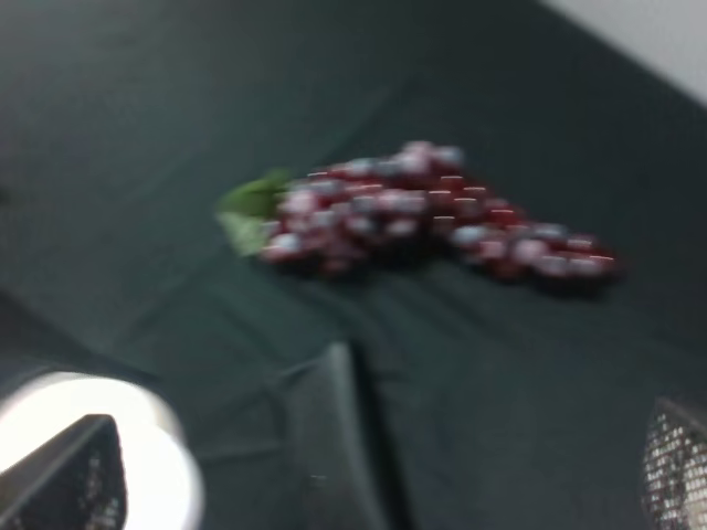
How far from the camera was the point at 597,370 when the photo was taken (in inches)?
18.90

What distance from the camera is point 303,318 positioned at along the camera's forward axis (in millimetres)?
504

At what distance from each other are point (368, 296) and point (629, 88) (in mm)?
272

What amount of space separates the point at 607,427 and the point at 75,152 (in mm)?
465

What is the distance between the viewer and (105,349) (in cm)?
50.6

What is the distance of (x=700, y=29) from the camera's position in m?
0.495

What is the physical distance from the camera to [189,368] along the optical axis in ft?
1.633

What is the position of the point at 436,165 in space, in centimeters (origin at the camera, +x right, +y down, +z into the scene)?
(6.3, -7.7, 48.7)

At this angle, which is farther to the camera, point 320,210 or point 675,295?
point 675,295

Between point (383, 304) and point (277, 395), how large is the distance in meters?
0.105

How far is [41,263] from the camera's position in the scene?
53.1 cm

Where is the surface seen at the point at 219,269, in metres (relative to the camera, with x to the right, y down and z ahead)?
(-0.102, 0.000, 0.516)

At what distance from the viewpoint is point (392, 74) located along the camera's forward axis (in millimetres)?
568

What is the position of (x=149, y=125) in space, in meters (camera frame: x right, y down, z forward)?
(-0.168, -0.121, 0.561)

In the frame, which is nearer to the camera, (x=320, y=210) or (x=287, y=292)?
(x=320, y=210)

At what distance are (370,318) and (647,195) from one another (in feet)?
0.764

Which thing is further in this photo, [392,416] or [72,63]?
[72,63]

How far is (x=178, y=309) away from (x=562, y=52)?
14.92 inches

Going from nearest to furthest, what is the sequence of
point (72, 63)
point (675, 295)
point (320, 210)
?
point (320, 210) → point (675, 295) → point (72, 63)

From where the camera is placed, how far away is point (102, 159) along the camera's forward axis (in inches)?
21.74

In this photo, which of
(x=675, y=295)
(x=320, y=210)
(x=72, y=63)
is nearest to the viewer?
(x=320, y=210)

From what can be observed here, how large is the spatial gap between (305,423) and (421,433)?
0.086 meters

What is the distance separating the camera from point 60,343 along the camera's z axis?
20.10 inches
